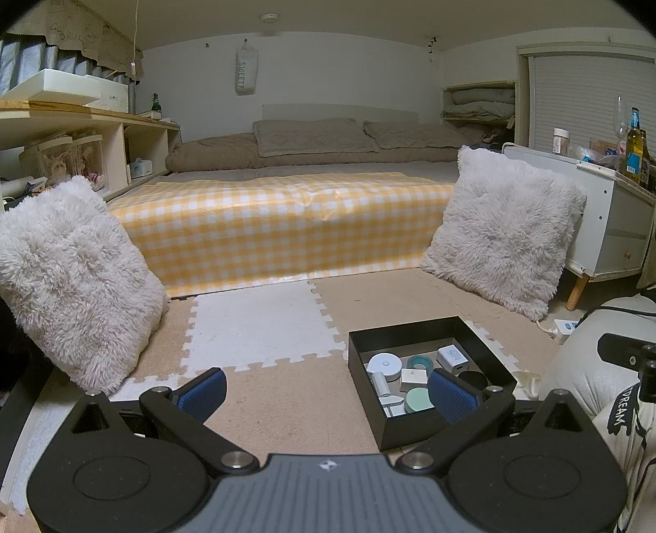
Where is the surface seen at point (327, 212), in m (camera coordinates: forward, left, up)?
(0.681, -0.001, 0.197)

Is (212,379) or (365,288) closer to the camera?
(212,379)

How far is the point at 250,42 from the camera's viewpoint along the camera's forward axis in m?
1.456

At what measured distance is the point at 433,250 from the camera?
789mm

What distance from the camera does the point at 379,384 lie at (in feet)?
1.384

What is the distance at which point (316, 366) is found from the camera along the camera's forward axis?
49.9 centimetres

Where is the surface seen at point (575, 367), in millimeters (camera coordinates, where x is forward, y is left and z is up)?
(323, -355, -99)

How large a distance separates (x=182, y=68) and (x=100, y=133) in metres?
1.197

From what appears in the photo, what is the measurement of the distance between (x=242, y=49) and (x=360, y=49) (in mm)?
835

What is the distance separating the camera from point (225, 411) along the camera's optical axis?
41.1cm

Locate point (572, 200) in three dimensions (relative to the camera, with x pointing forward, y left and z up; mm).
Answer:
(505, -562, 226)

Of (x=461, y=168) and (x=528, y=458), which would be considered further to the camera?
(x=461, y=168)

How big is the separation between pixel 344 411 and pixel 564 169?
759mm

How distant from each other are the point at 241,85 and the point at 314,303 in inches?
68.02

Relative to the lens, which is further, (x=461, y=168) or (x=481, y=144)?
(x=481, y=144)

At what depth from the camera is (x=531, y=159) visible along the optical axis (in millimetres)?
645

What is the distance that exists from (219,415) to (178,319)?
312mm

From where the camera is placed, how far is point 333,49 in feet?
5.290

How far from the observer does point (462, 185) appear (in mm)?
697

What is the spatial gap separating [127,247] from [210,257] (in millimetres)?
206

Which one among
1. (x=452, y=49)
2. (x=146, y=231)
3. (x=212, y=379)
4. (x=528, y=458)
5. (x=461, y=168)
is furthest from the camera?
(x=452, y=49)

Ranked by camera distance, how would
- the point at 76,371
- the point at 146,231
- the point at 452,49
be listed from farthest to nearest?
the point at 452,49 > the point at 146,231 > the point at 76,371

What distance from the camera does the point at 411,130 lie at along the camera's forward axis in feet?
6.106
